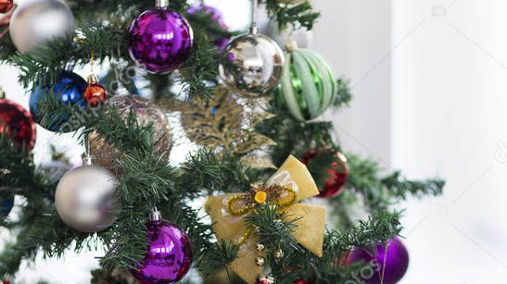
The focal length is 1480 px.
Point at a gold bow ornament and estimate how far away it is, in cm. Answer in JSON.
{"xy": [286, 209], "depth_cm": 120.9}
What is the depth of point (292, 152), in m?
1.38
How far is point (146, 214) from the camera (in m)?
1.18
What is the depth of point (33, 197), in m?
1.32
